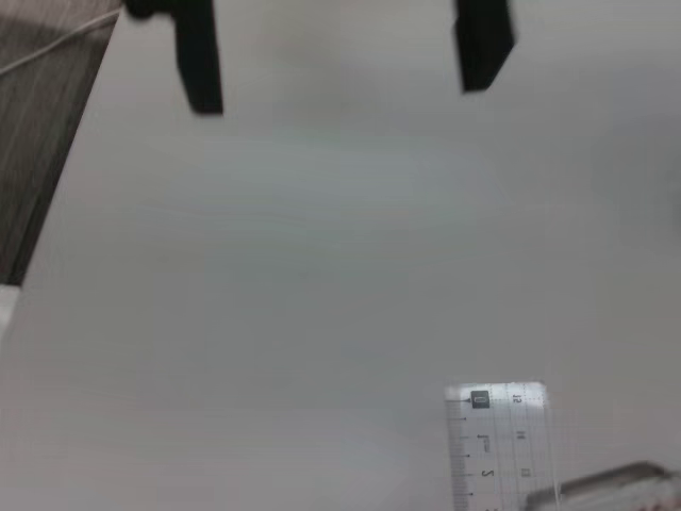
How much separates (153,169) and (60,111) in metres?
0.839

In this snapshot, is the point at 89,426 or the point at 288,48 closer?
the point at 89,426

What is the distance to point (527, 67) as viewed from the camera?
1.004ft

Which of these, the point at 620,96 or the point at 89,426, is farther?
the point at 620,96

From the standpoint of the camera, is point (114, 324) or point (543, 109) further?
point (543, 109)

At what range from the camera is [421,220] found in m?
0.275

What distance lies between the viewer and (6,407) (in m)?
0.237

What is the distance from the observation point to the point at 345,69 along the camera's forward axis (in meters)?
0.303

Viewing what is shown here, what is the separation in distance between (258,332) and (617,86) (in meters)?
0.200

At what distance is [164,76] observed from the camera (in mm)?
301

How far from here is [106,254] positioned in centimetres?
26.3

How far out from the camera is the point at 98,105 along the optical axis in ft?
0.964

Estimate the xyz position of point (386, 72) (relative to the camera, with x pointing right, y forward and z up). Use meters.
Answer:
(0.018, 0.303, 0.086)

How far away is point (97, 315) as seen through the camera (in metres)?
0.253

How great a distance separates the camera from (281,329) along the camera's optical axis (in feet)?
0.839

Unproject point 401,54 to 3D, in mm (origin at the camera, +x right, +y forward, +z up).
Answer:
(26, 307, 96)

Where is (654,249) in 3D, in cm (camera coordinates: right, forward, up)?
(12.8, 27.1, 0.3)

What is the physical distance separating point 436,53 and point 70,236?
184 mm

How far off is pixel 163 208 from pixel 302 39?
0.351 ft

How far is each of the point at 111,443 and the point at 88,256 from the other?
7.5cm
